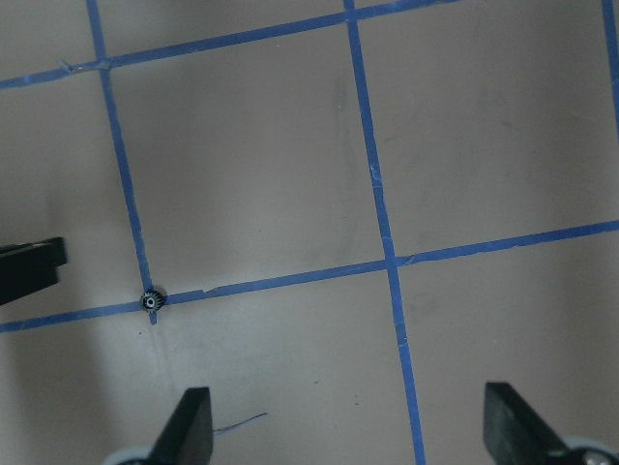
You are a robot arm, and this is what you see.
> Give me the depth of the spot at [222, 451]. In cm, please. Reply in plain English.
From the viewpoint of this photo, the spot at [222, 451] is 47.4 centimeters away.
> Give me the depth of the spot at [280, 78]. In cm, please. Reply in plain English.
From the viewpoint of this photo, the spot at [280, 78] is 43.0 centimeters away.
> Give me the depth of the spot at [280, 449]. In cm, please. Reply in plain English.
From the viewpoint of this photo, the spot at [280, 449] is 47.2 centimeters away.
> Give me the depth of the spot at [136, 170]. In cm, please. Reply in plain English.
From the viewpoint of this photo, the spot at [136, 170] is 44.4 centimeters away.
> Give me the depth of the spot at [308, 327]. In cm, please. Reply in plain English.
From the viewpoint of this photo, the spot at [308, 327] is 45.6 centimeters away.
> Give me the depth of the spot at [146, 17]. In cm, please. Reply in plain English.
From the viewpoint of this photo, the spot at [146, 17] is 42.8 centimeters away.
